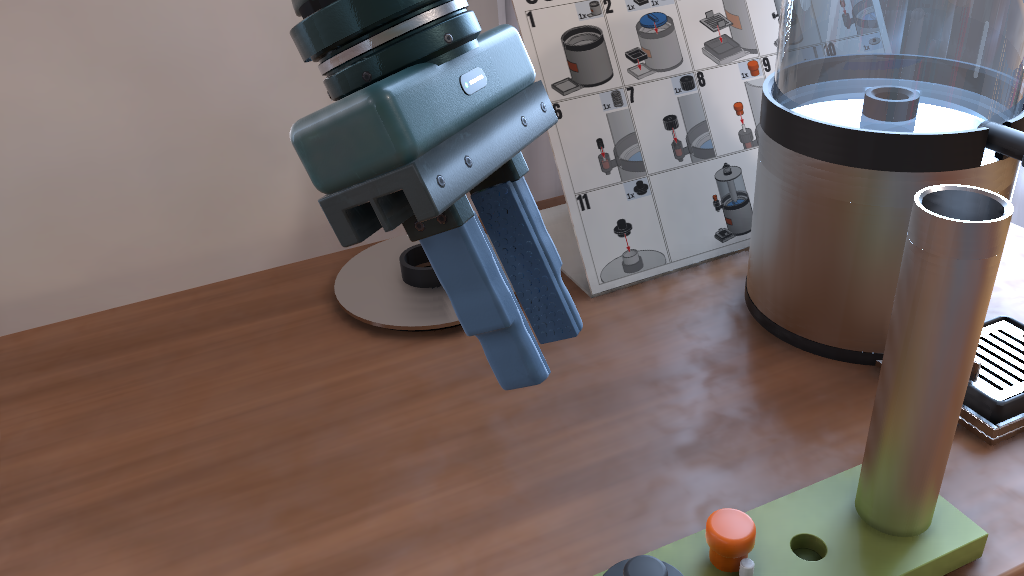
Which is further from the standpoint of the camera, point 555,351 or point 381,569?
point 555,351

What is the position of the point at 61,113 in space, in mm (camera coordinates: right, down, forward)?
(-474, -184, 890)

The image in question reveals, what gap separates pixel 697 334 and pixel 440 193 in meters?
0.489

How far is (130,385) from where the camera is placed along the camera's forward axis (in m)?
0.725

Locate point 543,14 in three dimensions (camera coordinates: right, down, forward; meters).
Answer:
(0.029, -0.255, 0.788)

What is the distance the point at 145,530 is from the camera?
0.578 metres

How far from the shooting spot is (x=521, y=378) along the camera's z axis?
34.0cm

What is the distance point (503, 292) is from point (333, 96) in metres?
0.098

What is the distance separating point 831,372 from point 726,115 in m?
0.299

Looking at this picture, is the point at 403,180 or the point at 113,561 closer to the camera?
the point at 403,180

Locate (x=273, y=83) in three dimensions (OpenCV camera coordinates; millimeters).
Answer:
(-272, -233, 965)

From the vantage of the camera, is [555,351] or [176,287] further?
[176,287]

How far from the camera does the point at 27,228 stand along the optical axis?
3.044 feet

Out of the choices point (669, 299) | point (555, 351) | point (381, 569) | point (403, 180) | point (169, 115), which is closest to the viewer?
point (403, 180)

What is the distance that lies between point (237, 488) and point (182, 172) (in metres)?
0.489

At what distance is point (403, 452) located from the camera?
2.062 ft

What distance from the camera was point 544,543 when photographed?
545mm

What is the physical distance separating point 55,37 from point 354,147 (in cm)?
73.3

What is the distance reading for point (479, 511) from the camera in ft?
1.879

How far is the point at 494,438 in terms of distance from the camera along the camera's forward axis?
2.084 feet

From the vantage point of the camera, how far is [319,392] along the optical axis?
0.699m

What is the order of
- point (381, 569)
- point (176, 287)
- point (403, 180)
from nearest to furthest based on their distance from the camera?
1. point (403, 180)
2. point (381, 569)
3. point (176, 287)

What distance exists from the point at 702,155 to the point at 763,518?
1.369ft
